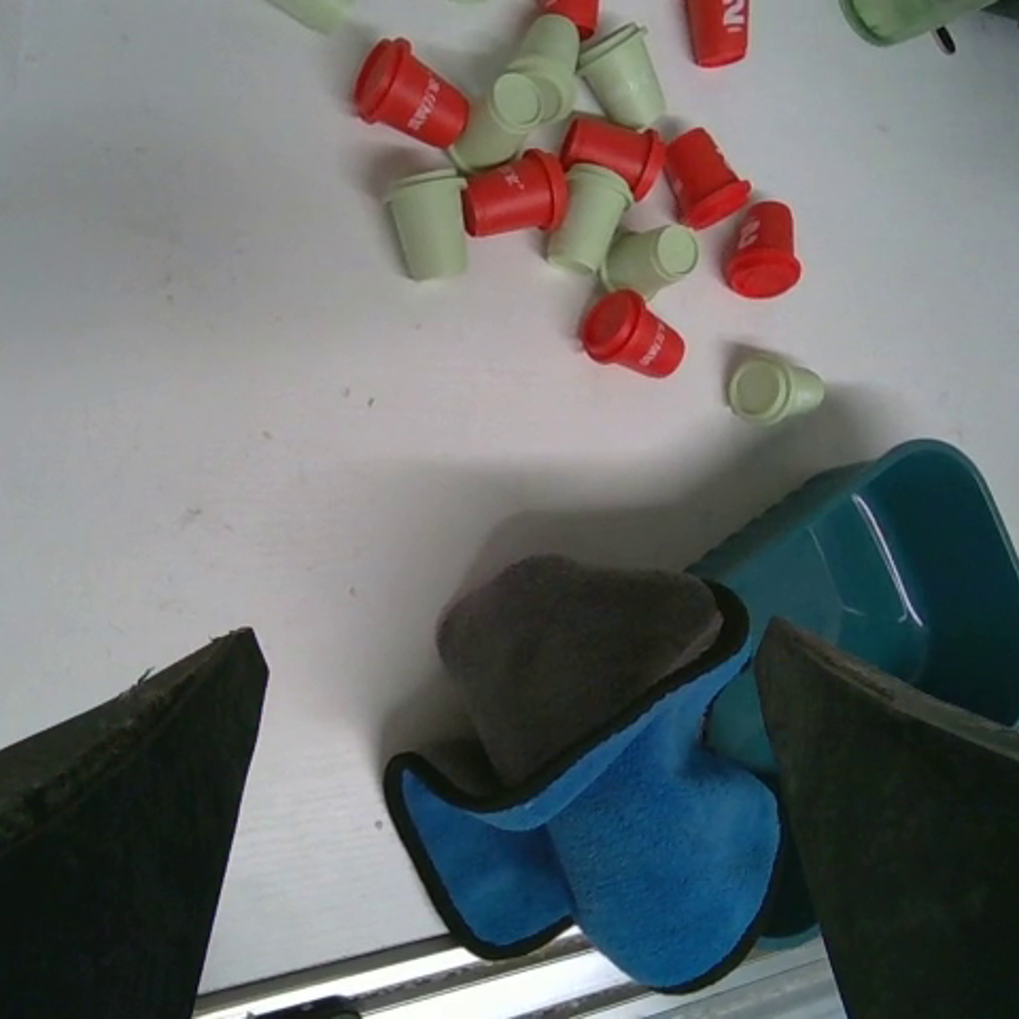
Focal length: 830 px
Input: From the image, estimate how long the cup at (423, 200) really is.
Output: about 4.3 centimetres
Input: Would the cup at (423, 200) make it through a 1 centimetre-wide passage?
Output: no
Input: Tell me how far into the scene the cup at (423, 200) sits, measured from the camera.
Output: about 34.9 centimetres
